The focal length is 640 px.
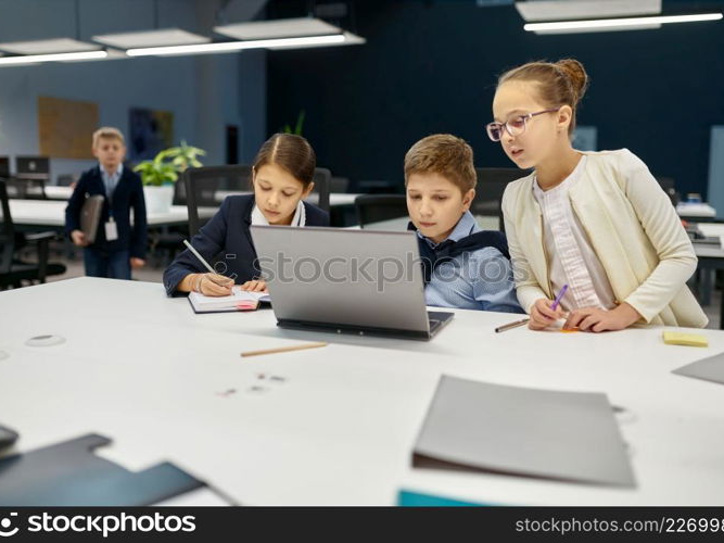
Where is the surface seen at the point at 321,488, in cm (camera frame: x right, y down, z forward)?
(-4, 20, 60)

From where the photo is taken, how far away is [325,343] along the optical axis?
43.0 inches

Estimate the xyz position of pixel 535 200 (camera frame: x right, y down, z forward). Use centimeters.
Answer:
(39, -16, 144)

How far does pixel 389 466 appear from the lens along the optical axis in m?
0.64

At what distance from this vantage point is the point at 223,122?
9.44m

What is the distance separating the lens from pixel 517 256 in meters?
1.47

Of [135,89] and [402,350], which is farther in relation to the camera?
[135,89]

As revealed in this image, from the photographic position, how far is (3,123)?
23.2 feet

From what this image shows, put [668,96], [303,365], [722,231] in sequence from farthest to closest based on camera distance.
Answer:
1. [668,96]
2. [722,231]
3. [303,365]

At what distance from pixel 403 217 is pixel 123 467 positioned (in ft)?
5.87

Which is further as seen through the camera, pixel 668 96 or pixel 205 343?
pixel 668 96

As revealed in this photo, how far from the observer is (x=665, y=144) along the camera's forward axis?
794 centimetres

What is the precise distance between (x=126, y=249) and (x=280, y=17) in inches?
299

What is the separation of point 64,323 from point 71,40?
4638mm

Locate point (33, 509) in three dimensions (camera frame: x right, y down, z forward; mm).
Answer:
(-295, 214, 581)

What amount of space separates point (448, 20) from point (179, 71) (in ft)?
12.6

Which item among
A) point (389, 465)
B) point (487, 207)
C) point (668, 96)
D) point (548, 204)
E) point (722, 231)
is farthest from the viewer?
point (668, 96)

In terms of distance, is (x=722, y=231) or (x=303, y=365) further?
(x=722, y=231)

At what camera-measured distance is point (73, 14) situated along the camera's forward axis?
7592 mm

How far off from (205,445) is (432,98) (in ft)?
28.5

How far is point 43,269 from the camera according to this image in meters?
3.21

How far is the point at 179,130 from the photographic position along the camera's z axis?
9.24 meters

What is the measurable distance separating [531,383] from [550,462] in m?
0.26
